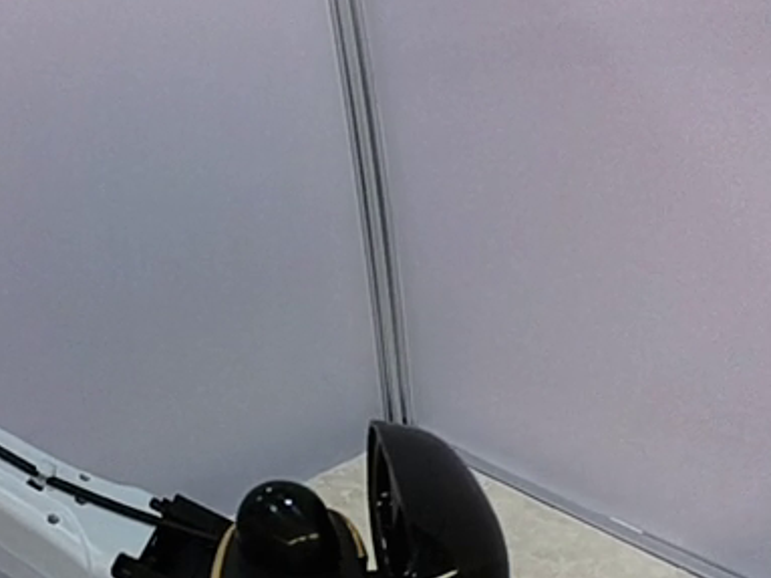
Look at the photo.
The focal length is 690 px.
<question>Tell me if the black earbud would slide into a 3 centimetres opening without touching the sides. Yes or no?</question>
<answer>yes</answer>
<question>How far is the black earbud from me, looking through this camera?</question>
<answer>9.9 centimetres</answer>
